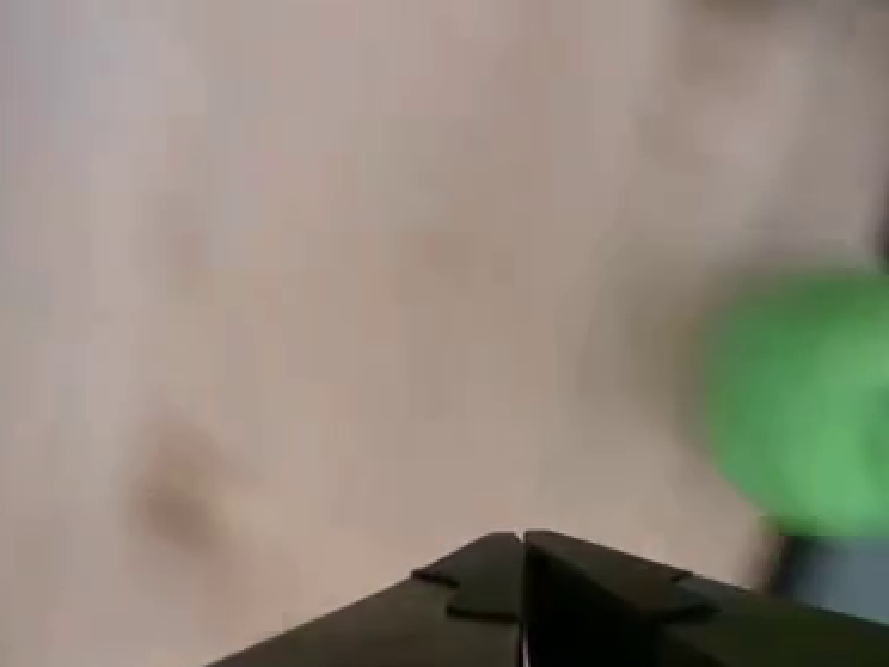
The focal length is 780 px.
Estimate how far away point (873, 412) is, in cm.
23.5
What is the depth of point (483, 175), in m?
0.249
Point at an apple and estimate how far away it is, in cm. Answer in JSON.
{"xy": [856, 400], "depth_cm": 23.5}
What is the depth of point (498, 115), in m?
0.244
